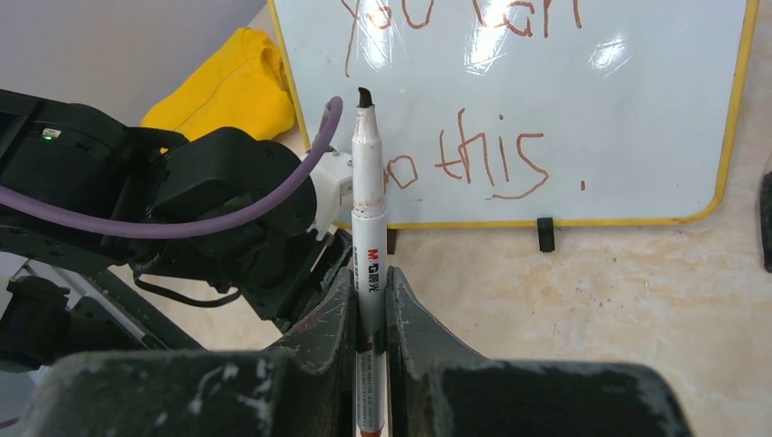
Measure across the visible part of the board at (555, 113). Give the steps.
True span ≈ 34.8 cm
Opposite edges: (298, 113), (736, 113)
Span in the image = 736 − 298 = 438 px
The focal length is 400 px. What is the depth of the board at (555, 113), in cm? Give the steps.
Depth = focal length × true span ÷ span in the image = 400 × 34.8 ÷ 438 = 31.8 cm
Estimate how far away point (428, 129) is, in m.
0.35
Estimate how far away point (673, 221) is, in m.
0.32
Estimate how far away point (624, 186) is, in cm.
31.4
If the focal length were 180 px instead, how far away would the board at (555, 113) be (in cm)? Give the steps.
Depth = focal length × true span ÷ span in the image = 180 × 34.8 ÷ 438 = 14.3 cm
